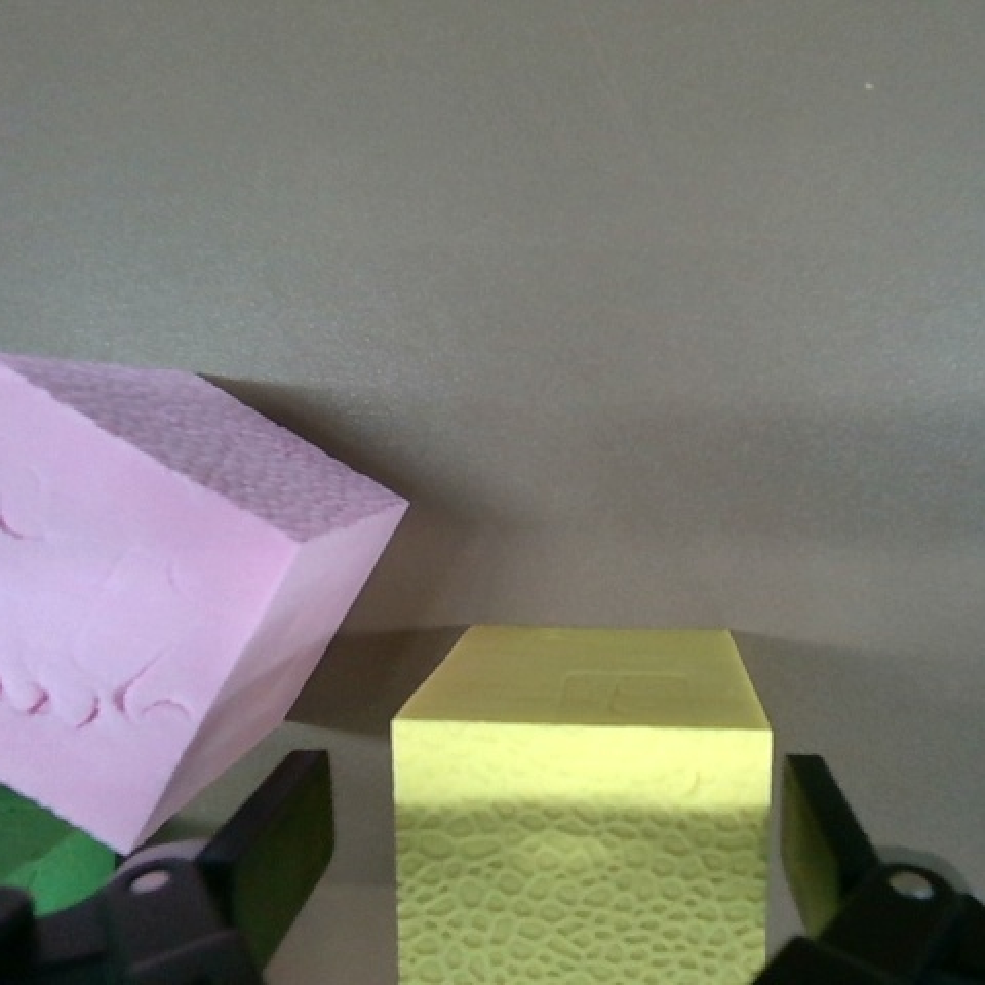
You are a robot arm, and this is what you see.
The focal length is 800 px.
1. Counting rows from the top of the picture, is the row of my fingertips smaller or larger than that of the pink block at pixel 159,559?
Larger.
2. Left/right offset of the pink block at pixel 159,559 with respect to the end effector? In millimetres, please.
left by 61
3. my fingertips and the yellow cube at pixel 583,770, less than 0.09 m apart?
Yes.
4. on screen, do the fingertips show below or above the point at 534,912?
Above.
